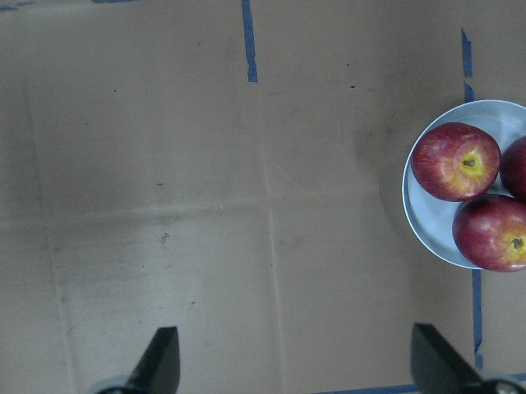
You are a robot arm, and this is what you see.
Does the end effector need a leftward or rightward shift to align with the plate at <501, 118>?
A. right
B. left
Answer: A
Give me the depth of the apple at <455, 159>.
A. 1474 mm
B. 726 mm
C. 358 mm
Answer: C
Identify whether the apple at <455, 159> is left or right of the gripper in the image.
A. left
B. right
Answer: B
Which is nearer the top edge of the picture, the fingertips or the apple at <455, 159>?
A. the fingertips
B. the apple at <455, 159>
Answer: B
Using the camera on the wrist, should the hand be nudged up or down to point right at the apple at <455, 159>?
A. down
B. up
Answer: B
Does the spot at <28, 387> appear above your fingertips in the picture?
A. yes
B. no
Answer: B
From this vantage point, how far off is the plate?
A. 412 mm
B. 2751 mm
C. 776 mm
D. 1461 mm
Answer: A
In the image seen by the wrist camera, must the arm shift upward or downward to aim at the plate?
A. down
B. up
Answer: B
